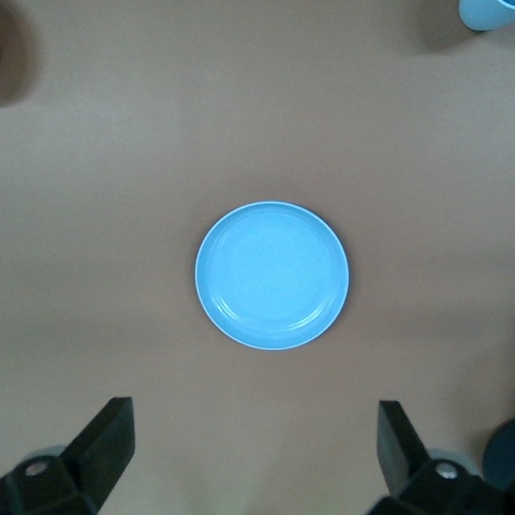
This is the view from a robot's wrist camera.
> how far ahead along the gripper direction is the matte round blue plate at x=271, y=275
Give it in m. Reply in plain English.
Approx. 0.394 m.
